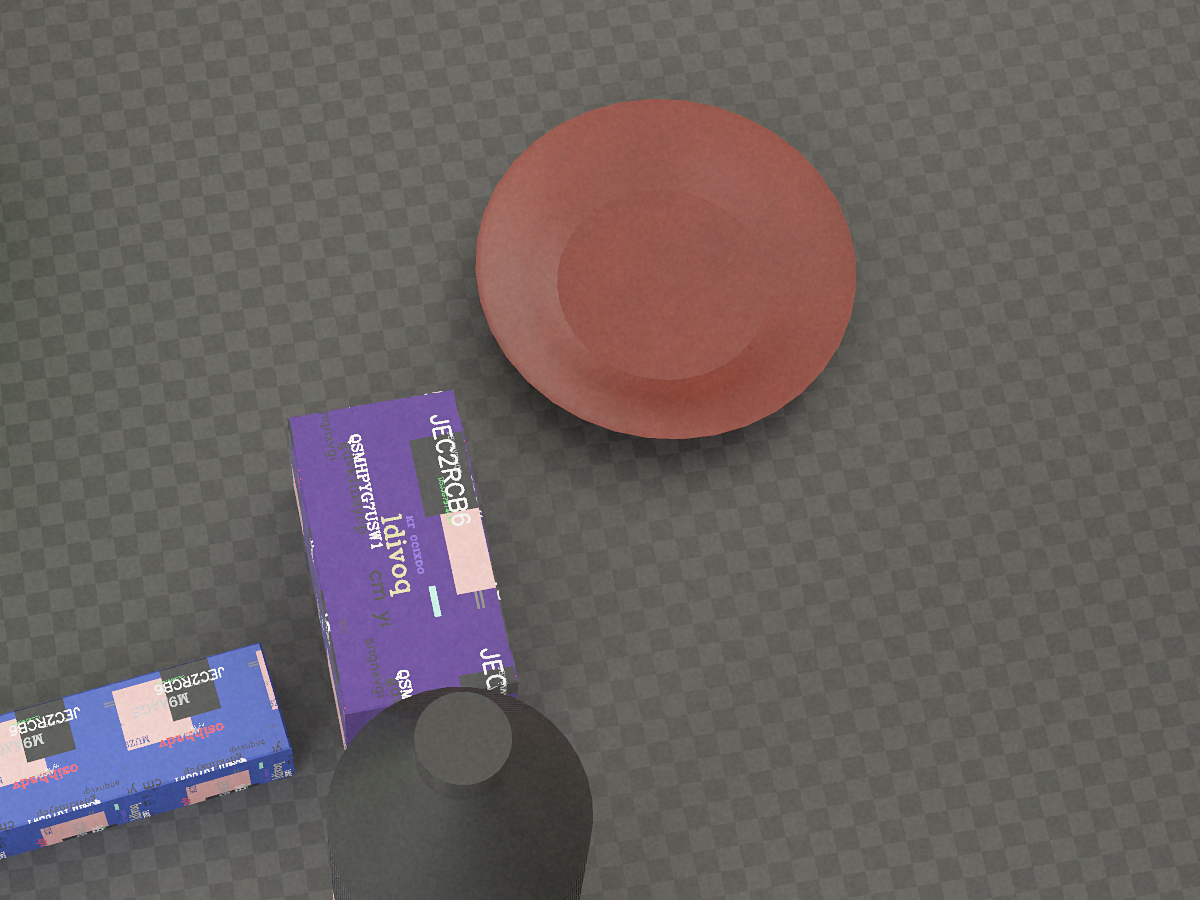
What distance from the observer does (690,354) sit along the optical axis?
1.318 meters

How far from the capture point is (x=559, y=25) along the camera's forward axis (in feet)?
4.549

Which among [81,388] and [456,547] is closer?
[456,547]

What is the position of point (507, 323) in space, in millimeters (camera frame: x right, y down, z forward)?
(-40, -55, 1303)

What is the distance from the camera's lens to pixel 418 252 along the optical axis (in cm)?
133.5

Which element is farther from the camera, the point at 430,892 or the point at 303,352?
the point at 303,352

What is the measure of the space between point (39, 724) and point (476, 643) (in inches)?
7.03

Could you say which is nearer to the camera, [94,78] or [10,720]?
[10,720]

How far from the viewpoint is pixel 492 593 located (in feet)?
3.923

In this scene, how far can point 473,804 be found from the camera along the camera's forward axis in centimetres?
93.3

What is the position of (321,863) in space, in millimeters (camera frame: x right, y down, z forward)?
(-113, 168, 1221)

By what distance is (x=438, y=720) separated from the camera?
922 millimetres

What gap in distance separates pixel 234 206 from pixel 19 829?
12.08 inches

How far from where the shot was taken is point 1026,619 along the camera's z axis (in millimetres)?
1281

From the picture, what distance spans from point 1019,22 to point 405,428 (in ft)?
1.242

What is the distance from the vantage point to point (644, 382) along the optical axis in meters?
1.310

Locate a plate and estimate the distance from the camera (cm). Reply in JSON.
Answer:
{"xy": [665, 269], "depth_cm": 133.4}

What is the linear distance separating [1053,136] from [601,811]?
385mm
